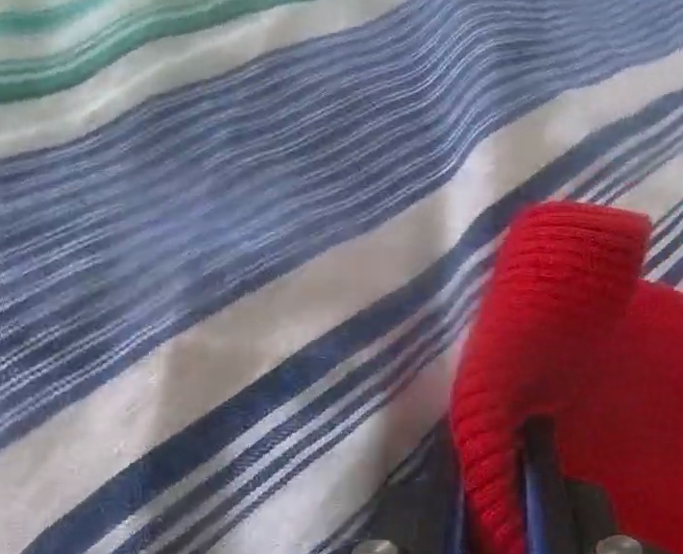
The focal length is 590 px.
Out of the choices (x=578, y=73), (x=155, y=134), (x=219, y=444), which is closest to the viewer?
(x=219, y=444)

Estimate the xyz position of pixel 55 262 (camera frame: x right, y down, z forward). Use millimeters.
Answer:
(-55, -3, 104)

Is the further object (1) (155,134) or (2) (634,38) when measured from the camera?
(2) (634,38)

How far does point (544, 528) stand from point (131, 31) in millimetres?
136

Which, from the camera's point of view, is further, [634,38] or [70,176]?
[634,38]

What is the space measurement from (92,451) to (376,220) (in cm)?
7.2

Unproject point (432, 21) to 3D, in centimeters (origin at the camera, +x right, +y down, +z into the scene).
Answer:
(2.2, -7.0, 15.2)

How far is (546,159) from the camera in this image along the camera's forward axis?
138mm

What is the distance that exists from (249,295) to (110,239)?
1.16 inches

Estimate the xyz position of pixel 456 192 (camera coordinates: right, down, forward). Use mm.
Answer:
(25, -19, 130)

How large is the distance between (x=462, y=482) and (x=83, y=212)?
3.42 inches

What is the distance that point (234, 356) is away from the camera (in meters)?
0.105

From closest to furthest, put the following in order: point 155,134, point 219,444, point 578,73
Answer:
1. point 219,444
2. point 155,134
3. point 578,73

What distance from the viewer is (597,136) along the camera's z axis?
144 mm

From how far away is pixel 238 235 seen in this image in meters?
0.115

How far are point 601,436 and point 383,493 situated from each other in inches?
1.87

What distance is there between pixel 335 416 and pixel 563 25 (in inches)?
5.45

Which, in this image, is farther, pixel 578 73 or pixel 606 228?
pixel 578 73

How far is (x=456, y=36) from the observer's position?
151 mm

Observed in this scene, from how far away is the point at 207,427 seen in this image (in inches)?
3.88

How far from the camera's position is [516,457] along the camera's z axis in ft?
0.324

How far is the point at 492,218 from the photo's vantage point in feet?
0.423

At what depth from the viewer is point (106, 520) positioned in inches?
3.47
